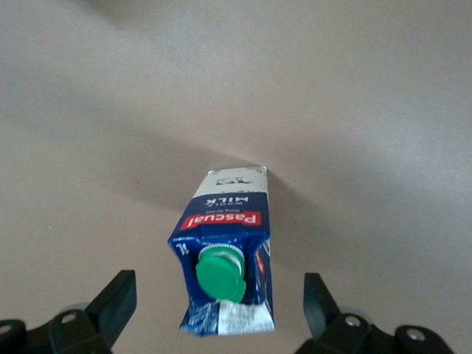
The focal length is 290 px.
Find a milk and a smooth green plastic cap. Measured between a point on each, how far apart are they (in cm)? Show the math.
Milk: pixel (228, 251), depth ≈ 18.1 cm
Smooth green plastic cap: pixel (219, 273), depth ≈ 17.6 cm
Difference in the image plane ≈ 1.4 cm
Depth difference = 18.1 - 17.6 = 0.5 cm
Distance = √(difference in the image plane² + depth difference²) = √(1.4² + 0.5²) = 1.5 cm
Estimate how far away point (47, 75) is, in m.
0.35
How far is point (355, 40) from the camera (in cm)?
32.0
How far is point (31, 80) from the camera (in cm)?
35.2
